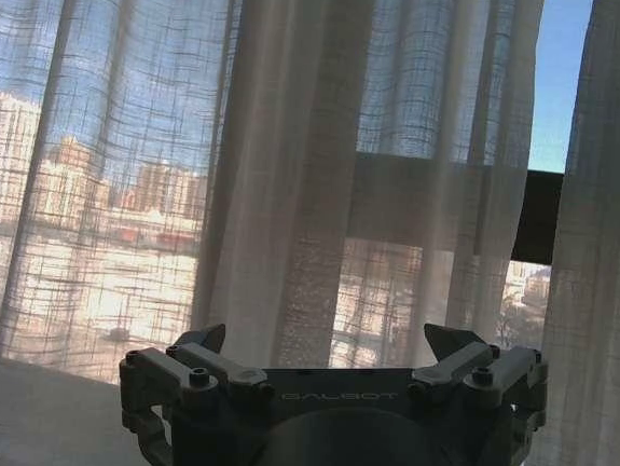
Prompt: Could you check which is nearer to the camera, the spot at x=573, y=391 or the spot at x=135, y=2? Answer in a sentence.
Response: The spot at x=573, y=391 is closest.

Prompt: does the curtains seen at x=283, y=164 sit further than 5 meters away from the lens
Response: no

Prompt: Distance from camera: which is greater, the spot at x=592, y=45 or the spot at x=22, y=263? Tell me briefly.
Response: the spot at x=22, y=263

